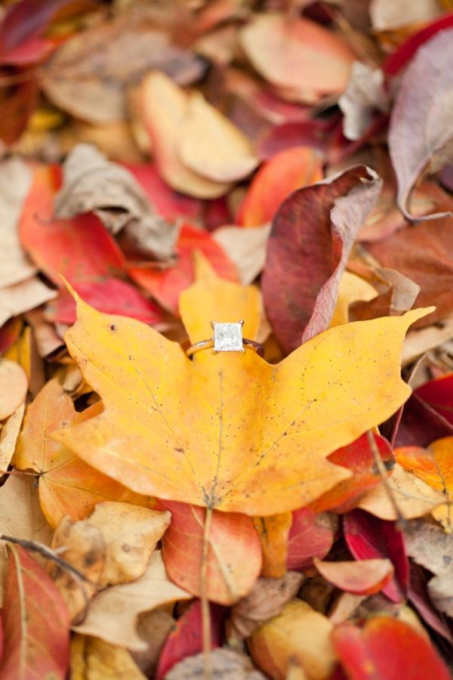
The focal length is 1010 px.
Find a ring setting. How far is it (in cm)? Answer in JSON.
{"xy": [226, 340], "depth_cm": 25.9}
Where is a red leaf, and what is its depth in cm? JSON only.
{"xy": [313, 251], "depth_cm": 28.1}
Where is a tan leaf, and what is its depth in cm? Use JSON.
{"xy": [130, 605], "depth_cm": 23.4}
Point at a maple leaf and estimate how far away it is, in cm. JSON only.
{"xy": [231, 403], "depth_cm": 25.7}
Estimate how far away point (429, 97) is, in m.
0.312
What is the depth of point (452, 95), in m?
0.312
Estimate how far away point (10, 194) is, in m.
0.328
